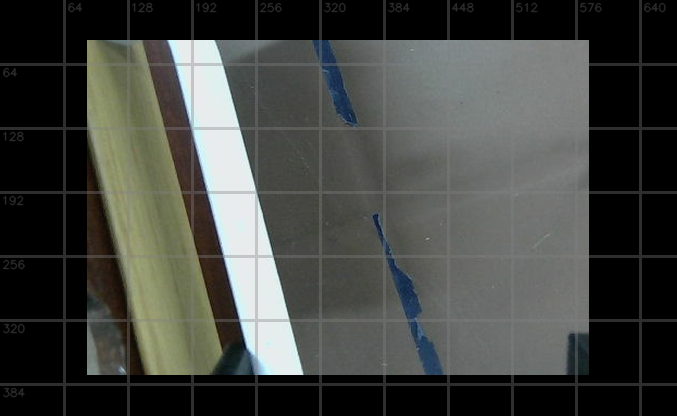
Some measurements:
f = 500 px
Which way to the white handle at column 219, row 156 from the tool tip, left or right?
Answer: left
